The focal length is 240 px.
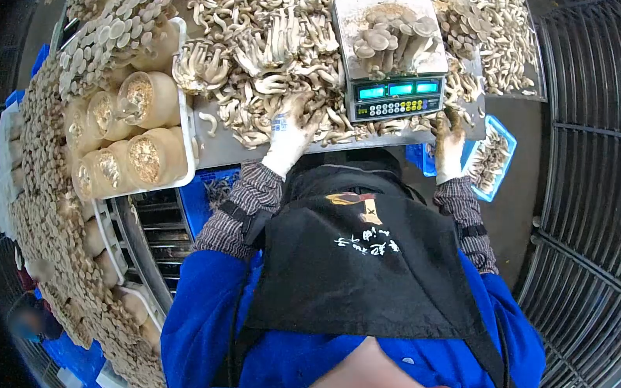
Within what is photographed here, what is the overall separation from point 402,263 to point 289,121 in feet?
0.999

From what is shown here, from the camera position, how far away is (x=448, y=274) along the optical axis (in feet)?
0.721

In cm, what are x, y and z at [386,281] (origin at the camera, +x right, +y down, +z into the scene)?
(7.1, 8.6, 21.3)

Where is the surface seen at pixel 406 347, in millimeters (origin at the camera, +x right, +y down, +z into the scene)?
(76, 133, 161)

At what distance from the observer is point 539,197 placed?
1359 millimetres

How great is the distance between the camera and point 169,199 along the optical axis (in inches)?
44.46

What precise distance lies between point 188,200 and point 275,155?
911 mm

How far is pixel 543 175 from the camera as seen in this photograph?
1.274 metres

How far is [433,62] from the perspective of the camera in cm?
44.0

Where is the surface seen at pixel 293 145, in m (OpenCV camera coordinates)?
(-0.031, -0.087, 0.430)

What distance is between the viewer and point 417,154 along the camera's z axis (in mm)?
1265

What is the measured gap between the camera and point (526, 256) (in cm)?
150.3

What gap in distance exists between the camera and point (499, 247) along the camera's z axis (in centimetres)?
190.0

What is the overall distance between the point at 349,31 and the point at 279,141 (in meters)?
0.284

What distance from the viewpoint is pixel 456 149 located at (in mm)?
410

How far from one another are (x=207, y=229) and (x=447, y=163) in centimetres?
47.1
